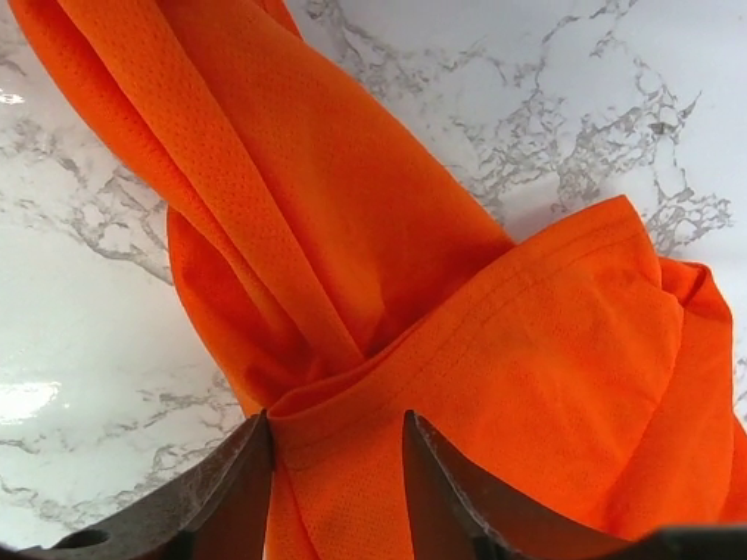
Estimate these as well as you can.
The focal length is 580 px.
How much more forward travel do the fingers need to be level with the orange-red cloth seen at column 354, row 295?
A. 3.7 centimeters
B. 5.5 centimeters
A. 3.7 centimeters
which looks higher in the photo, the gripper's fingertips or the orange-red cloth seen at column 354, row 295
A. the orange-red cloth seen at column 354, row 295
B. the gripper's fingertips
A. the orange-red cloth seen at column 354, row 295
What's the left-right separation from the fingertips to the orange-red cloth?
0.5 centimeters right
